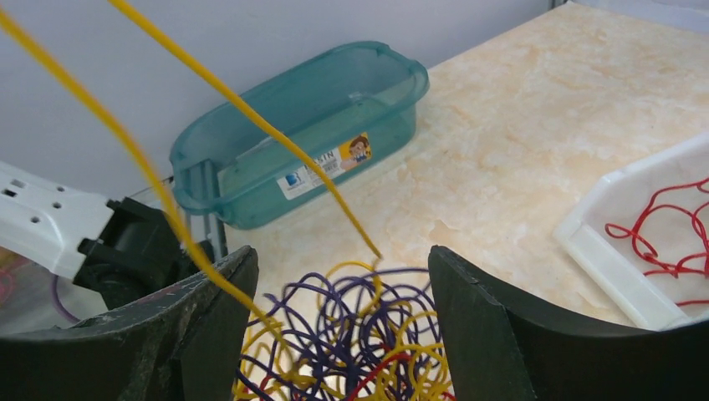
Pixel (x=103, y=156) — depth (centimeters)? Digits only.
57.9

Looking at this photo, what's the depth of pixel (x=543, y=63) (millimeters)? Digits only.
546

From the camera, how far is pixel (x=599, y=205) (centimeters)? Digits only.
29.6

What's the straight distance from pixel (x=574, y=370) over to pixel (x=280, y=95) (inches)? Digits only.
23.8

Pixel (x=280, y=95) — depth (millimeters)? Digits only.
601

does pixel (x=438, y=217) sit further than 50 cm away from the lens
nope

